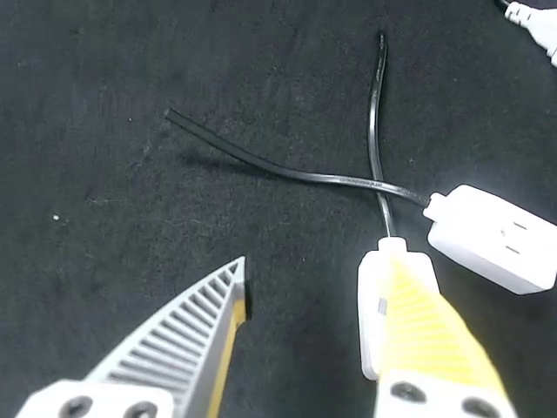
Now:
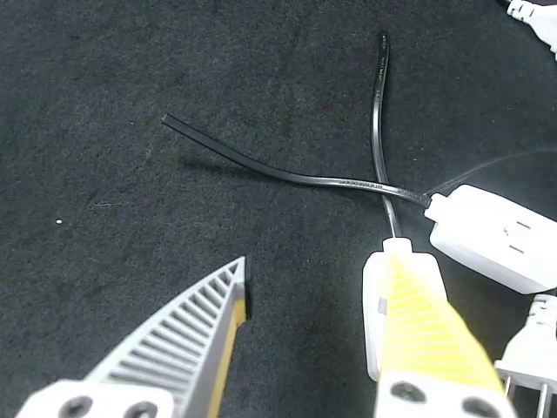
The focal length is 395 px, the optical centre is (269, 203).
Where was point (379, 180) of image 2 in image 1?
[375, 180]
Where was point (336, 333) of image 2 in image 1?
[331, 331]
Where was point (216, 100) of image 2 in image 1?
[214, 97]
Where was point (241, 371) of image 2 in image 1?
[237, 368]
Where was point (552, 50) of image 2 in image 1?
[548, 54]
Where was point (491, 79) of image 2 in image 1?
[487, 82]
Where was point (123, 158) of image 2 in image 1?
[120, 154]
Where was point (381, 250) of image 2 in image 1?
[376, 249]
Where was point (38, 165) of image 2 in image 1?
[35, 159]
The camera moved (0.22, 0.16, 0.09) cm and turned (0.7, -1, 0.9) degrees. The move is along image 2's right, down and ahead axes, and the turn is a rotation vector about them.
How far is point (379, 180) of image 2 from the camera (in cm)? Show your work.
Match in image 1: (375, 180)
Lens distortion: small
Corrected for the turn = (375, 180) rotated by (-0.7, 1, -0.9) degrees = (382, 183)
Parallax in x = 382 - 379 = 3 px, too small to triangulate
Depth by eye ≈ 19.2 cm
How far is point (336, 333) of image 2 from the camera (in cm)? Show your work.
Match in image 1: (331, 331)
Lens distortion: small
Corrected for the turn = (331, 331) rotated by (-0.7, 1, -0.9) degrees = (340, 336)
Parallax in x = 340 - 336 = 4 px, too small to triangulate
Depth by eye ≈ 16.8 cm
